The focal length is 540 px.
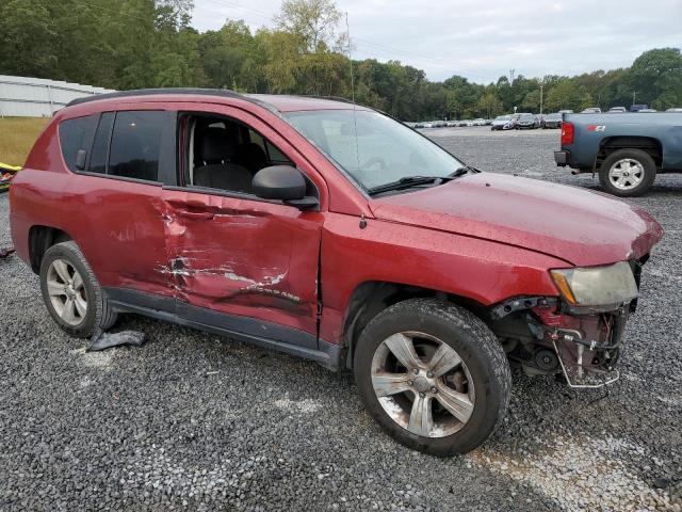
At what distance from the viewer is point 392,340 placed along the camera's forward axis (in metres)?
2.70

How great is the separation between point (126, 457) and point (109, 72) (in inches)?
2677

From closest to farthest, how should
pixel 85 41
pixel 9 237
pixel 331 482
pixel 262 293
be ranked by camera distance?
pixel 331 482 < pixel 262 293 < pixel 9 237 < pixel 85 41

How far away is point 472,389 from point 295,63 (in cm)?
6510

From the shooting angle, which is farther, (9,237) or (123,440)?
(9,237)

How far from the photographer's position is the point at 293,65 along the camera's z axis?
2473 inches

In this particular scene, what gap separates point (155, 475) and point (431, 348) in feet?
4.83

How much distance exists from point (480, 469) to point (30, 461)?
2234 mm

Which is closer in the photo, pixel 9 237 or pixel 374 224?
pixel 374 224

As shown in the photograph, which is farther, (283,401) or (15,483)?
(283,401)

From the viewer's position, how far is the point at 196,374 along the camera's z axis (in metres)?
3.59

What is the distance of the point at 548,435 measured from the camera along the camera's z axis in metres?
2.85

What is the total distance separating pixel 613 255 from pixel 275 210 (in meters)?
1.70

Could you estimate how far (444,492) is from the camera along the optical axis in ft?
8.09

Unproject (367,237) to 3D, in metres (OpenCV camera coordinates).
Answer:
(0.13, -0.09, 2.71)

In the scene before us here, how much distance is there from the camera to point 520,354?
9.14 ft

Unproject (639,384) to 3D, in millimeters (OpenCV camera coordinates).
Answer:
(1815, 780, 3305)

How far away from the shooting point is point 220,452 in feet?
9.11

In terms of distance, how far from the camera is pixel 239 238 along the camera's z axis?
311cm

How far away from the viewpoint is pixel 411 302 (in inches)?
106

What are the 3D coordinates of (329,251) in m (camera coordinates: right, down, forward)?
(-0.06, -0.02, 2.82)

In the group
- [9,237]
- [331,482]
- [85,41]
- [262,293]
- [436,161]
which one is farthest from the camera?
[85,41]

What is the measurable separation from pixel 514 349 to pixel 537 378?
2.53ft
